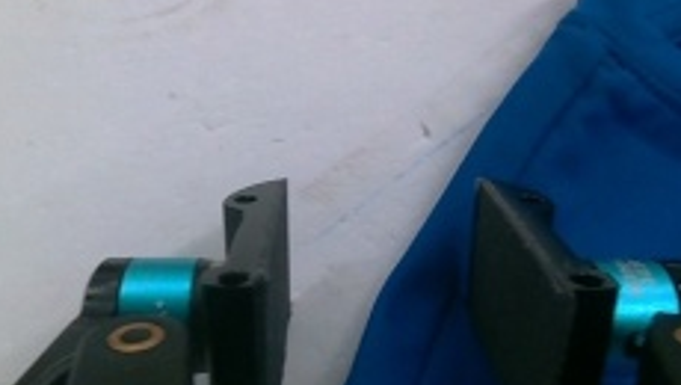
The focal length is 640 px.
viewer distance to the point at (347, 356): 4.2 in
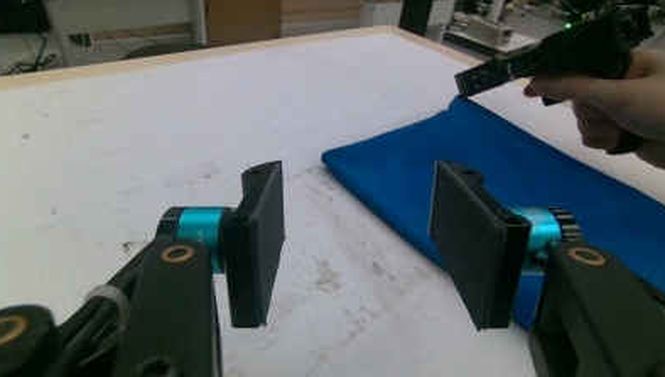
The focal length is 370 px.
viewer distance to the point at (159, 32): 84.4 in
